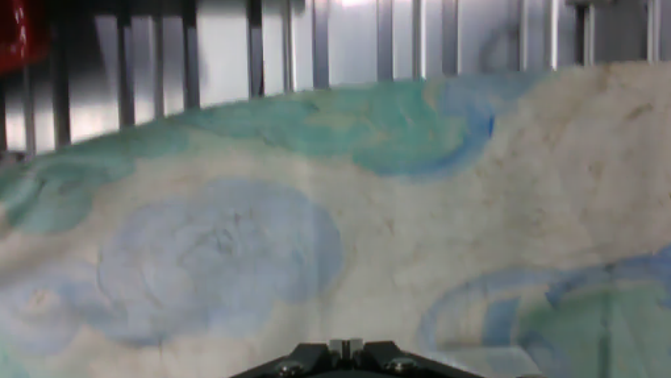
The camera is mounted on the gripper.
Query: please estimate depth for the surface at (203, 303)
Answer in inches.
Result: 14.5
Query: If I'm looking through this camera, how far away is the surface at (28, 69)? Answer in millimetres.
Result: 365
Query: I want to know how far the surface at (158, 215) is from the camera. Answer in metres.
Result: 0.367
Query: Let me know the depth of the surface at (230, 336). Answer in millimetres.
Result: 370
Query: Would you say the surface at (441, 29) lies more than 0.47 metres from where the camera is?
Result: no
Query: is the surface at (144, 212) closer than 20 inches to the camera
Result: yes
